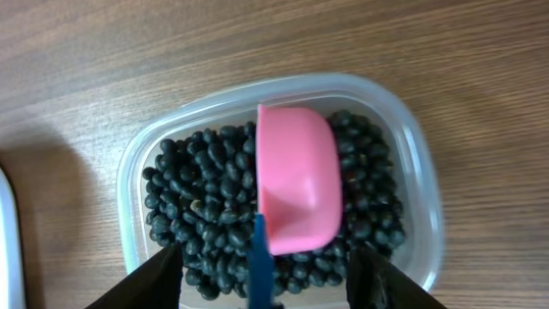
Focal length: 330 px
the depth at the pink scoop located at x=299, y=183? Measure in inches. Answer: 5.4
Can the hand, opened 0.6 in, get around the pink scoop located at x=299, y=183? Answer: no
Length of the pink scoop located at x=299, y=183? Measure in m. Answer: 0.064
